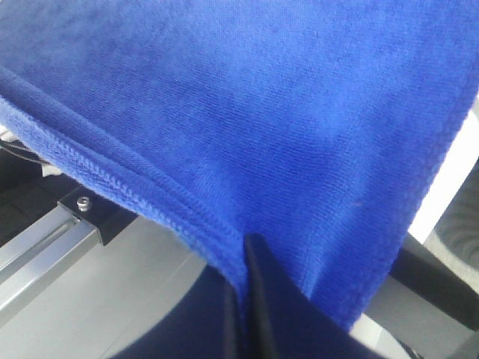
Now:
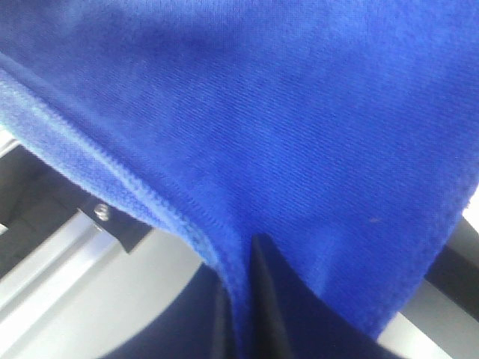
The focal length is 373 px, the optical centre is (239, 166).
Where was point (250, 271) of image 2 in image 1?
on the gripper
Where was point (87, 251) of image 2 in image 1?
[63, 242]
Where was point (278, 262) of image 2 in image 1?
on the gripper
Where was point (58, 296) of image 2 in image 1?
[34, 282]
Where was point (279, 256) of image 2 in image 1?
on the gripper
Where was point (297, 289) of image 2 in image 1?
on the gripper
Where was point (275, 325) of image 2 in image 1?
on the gripper
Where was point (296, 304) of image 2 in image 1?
on the gripper
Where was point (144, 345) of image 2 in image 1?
on the gripper
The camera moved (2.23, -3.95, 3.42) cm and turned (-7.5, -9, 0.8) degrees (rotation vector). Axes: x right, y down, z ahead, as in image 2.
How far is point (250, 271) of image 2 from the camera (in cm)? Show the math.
In image 1: it moves with the camera, so can't triangulate
Estimated depth: about 10.3 cm
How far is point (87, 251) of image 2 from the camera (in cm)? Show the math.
In image 1: (63, 242)
Lens distortion: small
Corrected for the turn = (63, 242) rotated by (7.5, 9, -0.8) degrees = (133, 191)
Disparity in y = 191 - 251 = -60 px
Pixels from centre = 191 - 166 = 25 px
Depth = (focal length * move down - pixels from centre * move ahead) / disparity = (373 * (-3.95) - 25 * 3.42) / (-60) = (-1473.35 - 85.5) / (-60) = -1558.85 / (-60) = 26.0 cm
